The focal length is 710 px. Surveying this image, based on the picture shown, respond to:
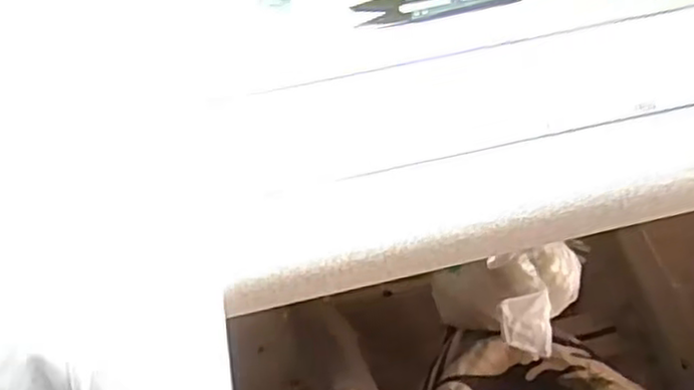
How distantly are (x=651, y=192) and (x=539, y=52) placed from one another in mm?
96

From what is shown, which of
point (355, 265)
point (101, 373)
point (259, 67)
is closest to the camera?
point (101, 373)

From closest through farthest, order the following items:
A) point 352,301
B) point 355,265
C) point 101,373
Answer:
point 101,373
point 355,265
point 352,301

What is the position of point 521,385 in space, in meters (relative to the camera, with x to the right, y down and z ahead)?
(0.129, 0.140, 0.522)

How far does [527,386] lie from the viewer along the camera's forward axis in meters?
0.520

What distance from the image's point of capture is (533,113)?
361 millimetres

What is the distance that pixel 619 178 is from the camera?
1.149ft

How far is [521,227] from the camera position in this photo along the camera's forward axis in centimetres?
34.5

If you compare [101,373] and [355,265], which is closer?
[101,373]

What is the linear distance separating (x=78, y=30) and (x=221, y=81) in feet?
0.271

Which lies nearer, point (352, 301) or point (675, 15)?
point (675, 15)

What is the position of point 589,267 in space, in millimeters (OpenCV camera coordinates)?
(347, 104, 1010)

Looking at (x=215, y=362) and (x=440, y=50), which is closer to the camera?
(x=215, y=362)

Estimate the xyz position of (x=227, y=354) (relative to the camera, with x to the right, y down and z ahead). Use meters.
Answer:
(-0.053, 0.071, 0.319)

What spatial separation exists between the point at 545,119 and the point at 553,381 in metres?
0.232

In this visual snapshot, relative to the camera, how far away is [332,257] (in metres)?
0.337

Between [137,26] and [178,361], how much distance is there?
0.189 m

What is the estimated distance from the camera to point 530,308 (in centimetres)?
50.0

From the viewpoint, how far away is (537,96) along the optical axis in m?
0.368

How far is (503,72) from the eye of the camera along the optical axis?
380 millimetres

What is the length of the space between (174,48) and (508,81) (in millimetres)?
183

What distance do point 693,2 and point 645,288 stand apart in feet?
1.922

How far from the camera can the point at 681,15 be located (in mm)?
394
